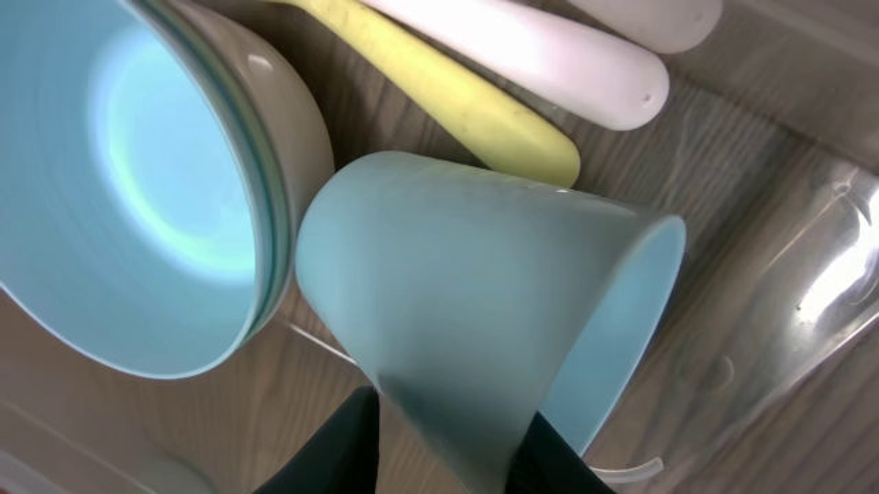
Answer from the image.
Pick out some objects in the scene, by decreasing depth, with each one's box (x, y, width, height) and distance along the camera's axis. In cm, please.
1. white plastic utensil: [286, 322, 379, 162], 18.0 cm
2. yellow plastic utensil: [268, 0, 312, 187], 13.6 cm
3. white plastic utensil: [364, 0, 305, 130], 12.1 cm

